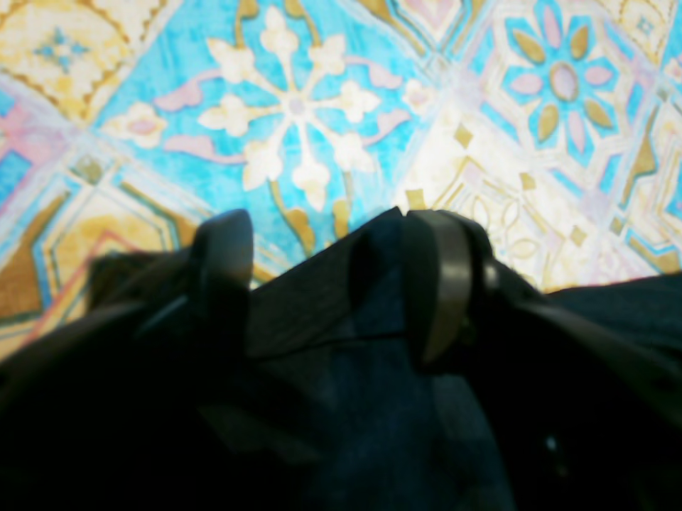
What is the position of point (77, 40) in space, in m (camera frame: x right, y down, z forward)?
(-0.074, -0.060, 0.107)

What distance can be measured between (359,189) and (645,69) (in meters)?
0.158

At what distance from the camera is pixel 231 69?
120 mm

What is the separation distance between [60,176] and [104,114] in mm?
21

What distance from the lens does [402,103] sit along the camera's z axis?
0.455 feet

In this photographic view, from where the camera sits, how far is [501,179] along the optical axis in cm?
15.2

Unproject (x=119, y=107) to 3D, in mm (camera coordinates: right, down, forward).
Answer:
(-63, -42, 110)

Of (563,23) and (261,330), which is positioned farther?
(563,23)

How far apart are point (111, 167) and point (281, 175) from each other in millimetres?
48

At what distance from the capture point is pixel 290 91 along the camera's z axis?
0.126 meters

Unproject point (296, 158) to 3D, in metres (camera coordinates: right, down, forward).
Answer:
(-0.014, -0.031, 0.126)

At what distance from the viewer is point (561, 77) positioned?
163 millimetres

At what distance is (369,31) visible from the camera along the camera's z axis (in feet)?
0.445

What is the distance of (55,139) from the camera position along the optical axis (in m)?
0.104

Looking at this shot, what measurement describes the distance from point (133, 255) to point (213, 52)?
0.067 metres

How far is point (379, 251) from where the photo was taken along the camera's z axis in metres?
0.119

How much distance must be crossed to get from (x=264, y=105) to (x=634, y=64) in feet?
0.569

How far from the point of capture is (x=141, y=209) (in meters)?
0.110

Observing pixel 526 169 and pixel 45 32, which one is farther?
pixel 526 169

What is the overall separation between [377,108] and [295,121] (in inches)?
1.18

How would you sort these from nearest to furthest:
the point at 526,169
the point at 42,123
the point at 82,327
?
the point at 82,327 → the point at 42,123 → the point at 526,169

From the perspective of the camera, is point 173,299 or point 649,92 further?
point 649,92

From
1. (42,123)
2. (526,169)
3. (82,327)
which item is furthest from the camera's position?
(526,169)
